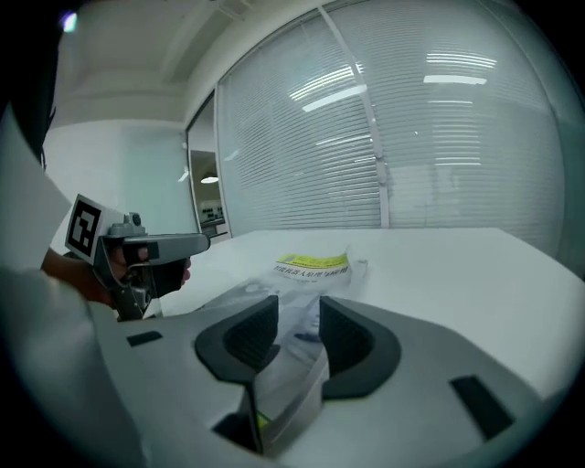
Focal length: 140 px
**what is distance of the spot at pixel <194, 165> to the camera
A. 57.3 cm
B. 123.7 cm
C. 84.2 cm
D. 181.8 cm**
D.

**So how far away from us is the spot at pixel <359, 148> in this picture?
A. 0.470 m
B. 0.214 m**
A.

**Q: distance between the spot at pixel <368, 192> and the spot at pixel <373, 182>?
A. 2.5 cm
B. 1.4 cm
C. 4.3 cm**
C.

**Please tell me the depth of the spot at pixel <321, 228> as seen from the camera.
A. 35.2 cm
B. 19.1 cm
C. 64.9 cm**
C.

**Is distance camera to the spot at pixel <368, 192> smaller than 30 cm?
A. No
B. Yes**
A.

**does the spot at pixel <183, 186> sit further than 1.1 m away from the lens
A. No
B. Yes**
B.

